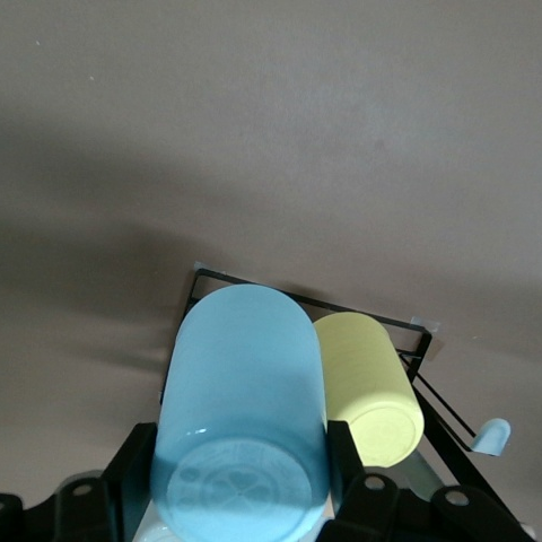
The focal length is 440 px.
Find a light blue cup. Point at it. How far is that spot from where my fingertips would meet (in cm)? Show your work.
Where the fingertips would meet: at (242, 441), depth: about 16.4 cm
Light blue cup: at (239, 471), depth: about 12.9 cm
Forward = object depth - fingertip depth = 12.9 - 16.4 = -3.5 cm
Right of the fingertips: about 0.1 cm
Down from the fingertips: about -0.4 cm
Straight-line distance = sqrt(forward^2 + right^2 + down^2) = sqrt((-3.5)^2 + 0.1^2 + (-0.4)^2) = 3.5 cm
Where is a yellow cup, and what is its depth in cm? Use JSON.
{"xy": [368, 388], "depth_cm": 25.7}
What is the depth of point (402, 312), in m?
0.419
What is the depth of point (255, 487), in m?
0.130
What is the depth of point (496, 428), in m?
0.271
